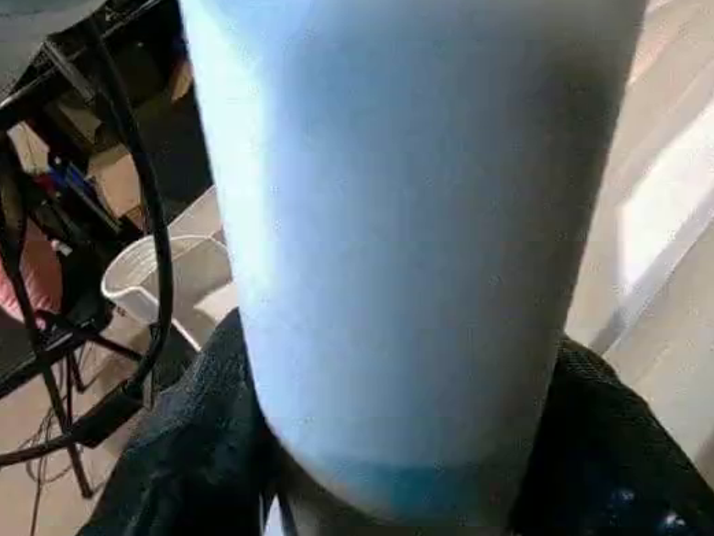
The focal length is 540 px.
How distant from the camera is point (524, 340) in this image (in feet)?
0.207

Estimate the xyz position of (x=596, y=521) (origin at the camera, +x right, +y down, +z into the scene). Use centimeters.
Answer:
(3.0, 3.1, 6.6)

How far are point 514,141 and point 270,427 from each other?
0.050m

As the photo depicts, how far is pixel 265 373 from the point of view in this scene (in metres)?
0.071

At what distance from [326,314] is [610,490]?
0.041 metres

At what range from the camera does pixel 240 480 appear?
66mm

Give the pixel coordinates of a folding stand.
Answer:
(32, 325)

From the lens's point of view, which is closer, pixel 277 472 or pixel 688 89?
pixel 277 472

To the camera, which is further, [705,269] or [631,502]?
[705,269]

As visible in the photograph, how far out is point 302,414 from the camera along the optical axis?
0.069 m

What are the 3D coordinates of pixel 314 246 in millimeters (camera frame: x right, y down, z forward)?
(-4, -2, 56)

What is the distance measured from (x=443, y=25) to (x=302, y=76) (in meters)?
0.013

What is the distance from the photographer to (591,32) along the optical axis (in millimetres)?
47

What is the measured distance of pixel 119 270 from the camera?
0.385 metres

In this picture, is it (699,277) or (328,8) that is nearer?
(328,8)

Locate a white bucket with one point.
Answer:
[150, 278]

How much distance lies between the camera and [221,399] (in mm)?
73

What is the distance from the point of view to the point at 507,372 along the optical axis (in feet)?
0.211

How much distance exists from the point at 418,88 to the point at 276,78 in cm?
1.3
